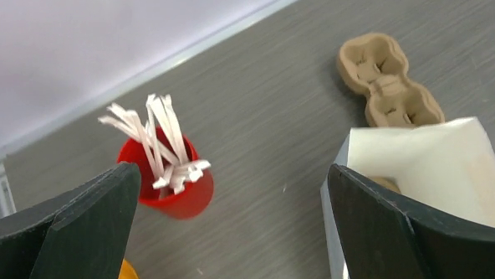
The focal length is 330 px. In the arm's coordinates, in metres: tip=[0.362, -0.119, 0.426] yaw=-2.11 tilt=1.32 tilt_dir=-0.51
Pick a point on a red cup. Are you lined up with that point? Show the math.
Red cup: at (186, 204)
Going straight down, the gripper lands at: (266, 251)
Gap right in the image ≈ -0.110 m
Gap up in the image ≈ 0.058 m
Image right, in the arm's axes = (cos(yaw), sin(yaw)) = (cos(-2.11), sin(-2.11)) = (-0.513, -0.858)
Image up, in the arm's axes = (-sin(yaw), cos(yaw)) = (0.858, -0.513)
Move = gap right × image right + gap up × image up = -0.110 × (-0.513, -0.858) + 0.058 × (0.858, -0.513) = (0.106, 0.065) m
Target = tip + move = (0.362, -0.119) + (0.106, 0.065) = (0.468, -0.054) m
Distance to move = √(0.106² + 0.065²) = 0.124 m
Lined up (within 0.02 m)? 0.124 ≥ 0.02, so no
